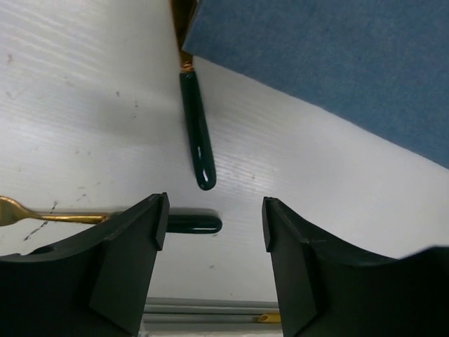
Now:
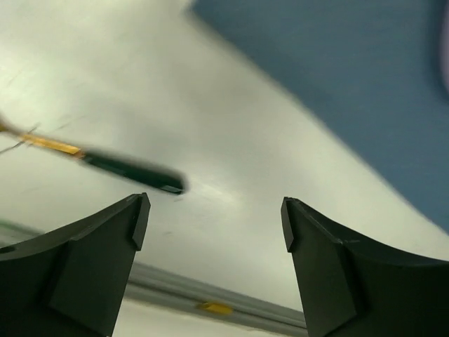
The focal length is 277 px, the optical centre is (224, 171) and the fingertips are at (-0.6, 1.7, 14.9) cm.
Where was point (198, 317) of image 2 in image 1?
[256, 333]
